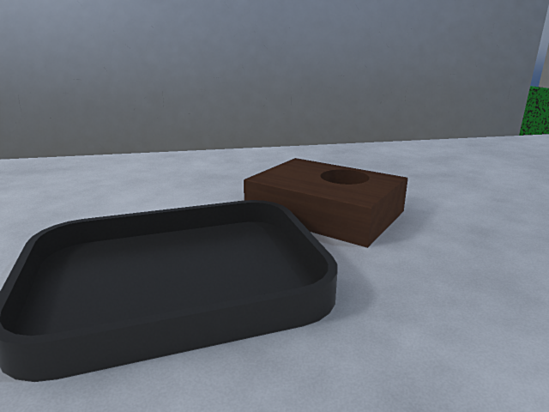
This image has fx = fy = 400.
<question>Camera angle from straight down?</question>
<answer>about 68 degrees</answer>
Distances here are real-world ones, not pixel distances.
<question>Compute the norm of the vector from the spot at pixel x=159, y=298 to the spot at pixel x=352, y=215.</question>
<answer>about 4in</answer>
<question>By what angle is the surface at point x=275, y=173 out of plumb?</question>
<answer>about 90 degrees</answer>
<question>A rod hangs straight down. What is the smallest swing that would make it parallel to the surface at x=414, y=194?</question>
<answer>about 90 degrees</answer>
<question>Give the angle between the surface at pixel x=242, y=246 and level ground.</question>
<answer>about 0 degrees</answer>
